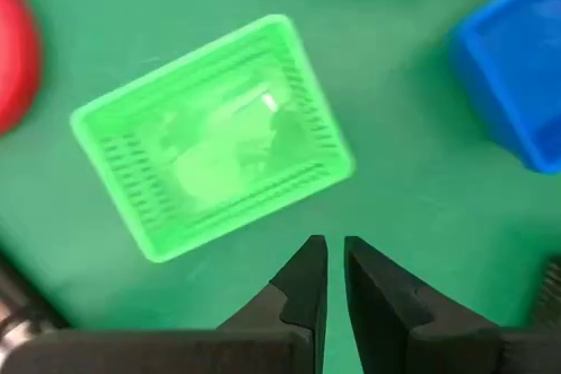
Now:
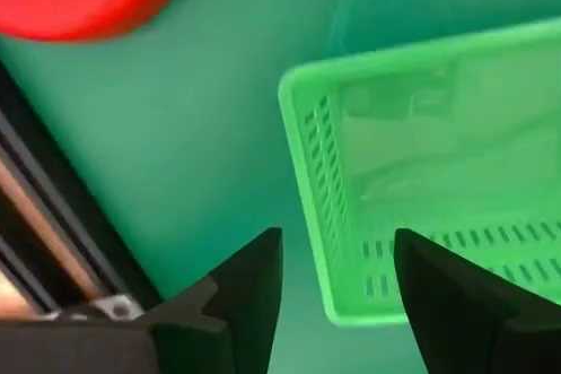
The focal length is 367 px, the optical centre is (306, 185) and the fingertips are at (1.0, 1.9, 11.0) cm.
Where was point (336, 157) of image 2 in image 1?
[152, 169]
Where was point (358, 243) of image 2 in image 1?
[183, 219]
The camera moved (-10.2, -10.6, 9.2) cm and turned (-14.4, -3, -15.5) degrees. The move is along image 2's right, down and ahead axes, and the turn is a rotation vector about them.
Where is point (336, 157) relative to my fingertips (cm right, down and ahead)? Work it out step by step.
In image 1: (152, 169)
Lens distortion: small
Corrected for the turn = (152, 169) rotated by (14.4, 3, 15.5) degrees = (189, 35)
Shift in x = 189 - 336 = -147 px
Pixels from centre = 189 - 306 = -117 px
Depth = (focal length * move right - pixels from centre * move ahead) / shift = (367 * (-10.2) - (-117) * 9.2) / (-147) = (-3743.4 - (-1076.4)) / (-147) = -2667 / (-147) = 18.1 cm
Right of the camera = (x - centre x) * depth / focal length = (336 - 306) * 18.1 / 367 = 1.5 cm
Down from the camera = (y - centre y) * depth / focal length = (157 - 185) * 18.1 / 367 = -1.4 cm
From the fingertips = (right, down, depth) - fingertips = (1.5, -1.4, 18.1) - (1.0, 1.9, 11.0) = (0.5, -3.3, 7.1) cm
Between the fingers? no
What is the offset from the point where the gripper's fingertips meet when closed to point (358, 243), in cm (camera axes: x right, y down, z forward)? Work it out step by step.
In image 1: (183, 219)
Lens distortion: small
Corrected for the turn = (183, 219) rotated by (14.4, 3, 15.5) degrees = (210, 96)
Shift in x = 210 - 358 = -148 px
Pixels from centre = 210 - 306 = -96 px
Depth = (focal length * move right - pixels from centre * move ahead) / shift = (367 * (-10.2) - (-96) * 9.2) / (-148) = (-3743.4 - (-883.2)) / (-148) = -2860.2 / (-148) = 19.3 cm
Right of the camera = (x - centre x) * depth / focal length = (358 - 306) * 19.3 / 367 = 2.7 cm
Down from the camera = (y - centre y) * depth / focal length = (243 - 185) * 19.3 / 367 = 3.1 cm
From the fingertips = (right, down, depth) - fingertips = (2.7, 3.1, 19.3) - (1.0, 1.9, 11.0) = (1.7, 1.2, 8.3) cm
Between the fingers? no
